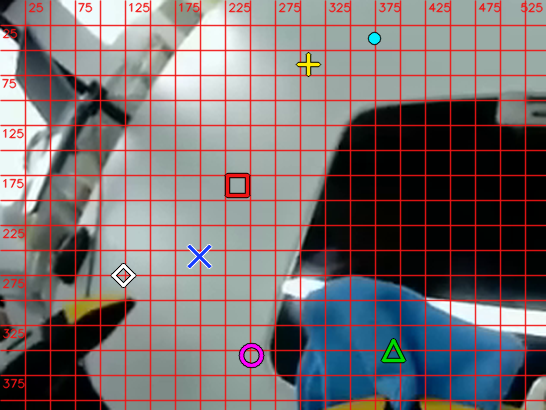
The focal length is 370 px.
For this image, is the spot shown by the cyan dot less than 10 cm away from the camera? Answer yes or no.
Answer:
No
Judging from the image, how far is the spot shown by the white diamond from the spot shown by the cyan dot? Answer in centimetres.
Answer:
~32.5 cm
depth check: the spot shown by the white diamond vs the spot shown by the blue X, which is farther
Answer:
The spot shown by the white diamond
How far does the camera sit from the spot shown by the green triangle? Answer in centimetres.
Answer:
~10.8 cm
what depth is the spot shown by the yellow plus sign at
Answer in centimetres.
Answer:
~30.4 cm
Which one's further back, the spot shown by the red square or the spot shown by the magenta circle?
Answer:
The spot shown by the red square
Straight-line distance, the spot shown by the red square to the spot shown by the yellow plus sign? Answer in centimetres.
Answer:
~12.3 cm
